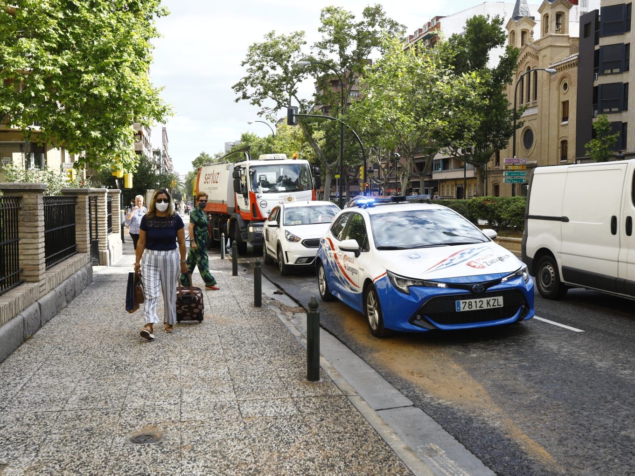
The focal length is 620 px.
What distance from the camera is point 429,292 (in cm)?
653

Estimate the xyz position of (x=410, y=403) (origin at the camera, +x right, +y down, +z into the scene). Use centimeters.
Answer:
(75, 134, 499)

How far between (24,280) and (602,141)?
130 ft

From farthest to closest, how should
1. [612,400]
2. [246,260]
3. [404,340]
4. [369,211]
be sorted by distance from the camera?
[246,260] → [369,211] → [404,340] → [612,400]

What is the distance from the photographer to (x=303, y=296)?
1074 cm

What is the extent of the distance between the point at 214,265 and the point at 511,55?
33948mm

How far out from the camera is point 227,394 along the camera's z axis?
16.8 feet

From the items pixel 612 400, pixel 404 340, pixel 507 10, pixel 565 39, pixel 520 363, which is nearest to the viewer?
pixel 612 400

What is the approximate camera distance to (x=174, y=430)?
4337mm

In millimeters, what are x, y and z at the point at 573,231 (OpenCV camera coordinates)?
(3621, -86, 8754)

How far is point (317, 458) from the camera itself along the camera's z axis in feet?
12.6

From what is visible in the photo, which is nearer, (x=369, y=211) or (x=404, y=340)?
(x=404, y=340)

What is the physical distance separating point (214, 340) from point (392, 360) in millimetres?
2134

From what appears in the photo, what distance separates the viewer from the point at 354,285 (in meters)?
7.96

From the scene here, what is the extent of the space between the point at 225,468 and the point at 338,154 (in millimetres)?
58927

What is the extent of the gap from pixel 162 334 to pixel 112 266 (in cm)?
945

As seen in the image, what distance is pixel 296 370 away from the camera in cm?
585

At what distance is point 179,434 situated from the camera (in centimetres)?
425

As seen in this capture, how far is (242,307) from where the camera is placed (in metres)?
9.50

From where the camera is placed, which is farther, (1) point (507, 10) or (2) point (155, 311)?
(1) point (507, 10)

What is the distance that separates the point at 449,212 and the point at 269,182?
1206cm

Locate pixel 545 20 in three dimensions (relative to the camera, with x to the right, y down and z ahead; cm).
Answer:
(2015, -1920, 5461)

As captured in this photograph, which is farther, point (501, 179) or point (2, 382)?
point (501, 179)
